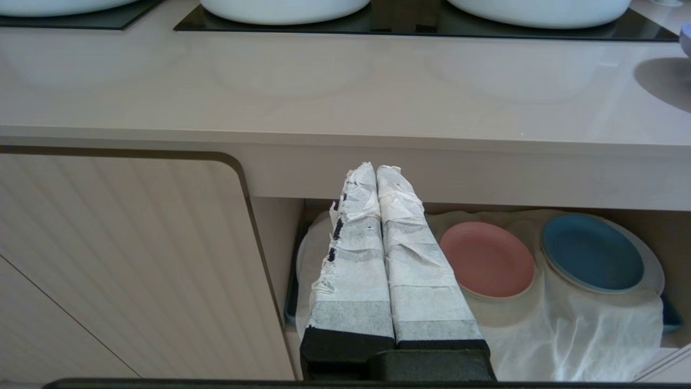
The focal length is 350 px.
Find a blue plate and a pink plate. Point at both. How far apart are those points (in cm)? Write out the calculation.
Blue plate: pixel (590, 252), depth ≈ 76.1 cm
Pink plate: pixel (486, 260), depth ≈ 75.9 cm
Offset across the image ≈ 23.2 cm
Depth offset = 76.1 − 75.9 = 0.2 cm
Total distance = √(offset across the image² + depth offset²) = √(23.2² + 0.2²) = 23.2 cm
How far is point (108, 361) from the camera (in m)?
0.826
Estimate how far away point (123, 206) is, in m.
0.441
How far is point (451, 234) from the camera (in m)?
0.787
